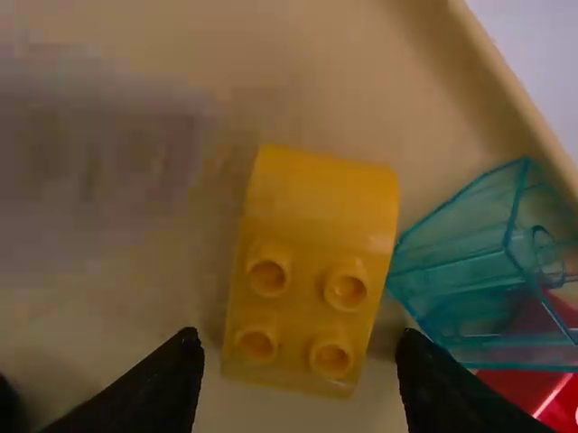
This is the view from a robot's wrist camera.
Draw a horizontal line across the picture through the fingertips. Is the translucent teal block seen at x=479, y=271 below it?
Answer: no
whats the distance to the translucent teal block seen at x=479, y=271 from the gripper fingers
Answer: 4.9 centimetres
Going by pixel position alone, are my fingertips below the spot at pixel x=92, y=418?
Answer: no
